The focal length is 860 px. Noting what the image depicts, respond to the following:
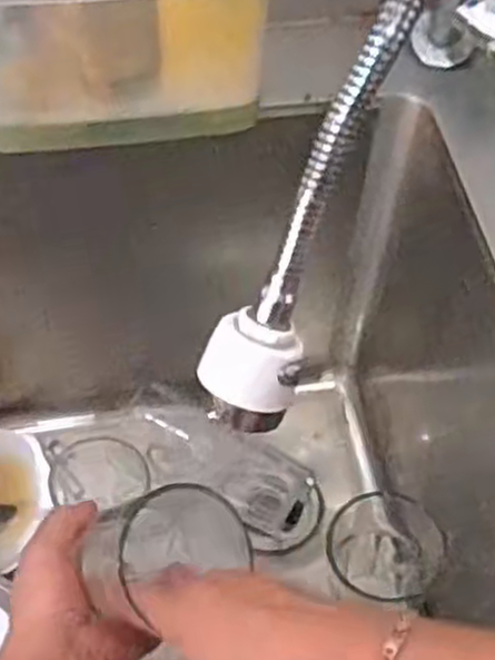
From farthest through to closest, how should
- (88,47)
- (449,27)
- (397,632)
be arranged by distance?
(449,27) > (88,47) > (397,632)

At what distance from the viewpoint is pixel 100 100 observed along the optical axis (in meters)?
0.503

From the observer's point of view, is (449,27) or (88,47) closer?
(88,47)

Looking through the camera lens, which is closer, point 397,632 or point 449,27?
point 397,632

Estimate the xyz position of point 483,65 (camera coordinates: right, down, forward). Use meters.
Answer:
(0.146, -0.160, 0.570)

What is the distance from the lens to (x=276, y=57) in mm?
613

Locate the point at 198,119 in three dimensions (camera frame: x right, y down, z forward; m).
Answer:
(-0.028, -0.117, 0.521)

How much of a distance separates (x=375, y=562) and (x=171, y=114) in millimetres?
346

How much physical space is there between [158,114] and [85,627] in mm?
288

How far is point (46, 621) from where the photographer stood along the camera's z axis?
0.414 meters

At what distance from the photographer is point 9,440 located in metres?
0.712

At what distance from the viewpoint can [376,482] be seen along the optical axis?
27.64 inches

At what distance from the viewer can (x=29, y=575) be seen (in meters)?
0.438

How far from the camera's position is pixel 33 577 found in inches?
17.17

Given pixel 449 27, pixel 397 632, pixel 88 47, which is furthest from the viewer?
pixel 449 27

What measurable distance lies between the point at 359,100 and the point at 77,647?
0.942 feet

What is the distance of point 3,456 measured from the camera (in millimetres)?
710

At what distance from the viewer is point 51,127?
50.1 cm

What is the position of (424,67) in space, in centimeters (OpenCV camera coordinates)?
(11.1, -16.0, 57.5)

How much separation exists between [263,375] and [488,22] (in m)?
0.260

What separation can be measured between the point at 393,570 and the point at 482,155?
0.983 ft

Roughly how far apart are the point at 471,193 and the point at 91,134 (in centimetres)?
21.8
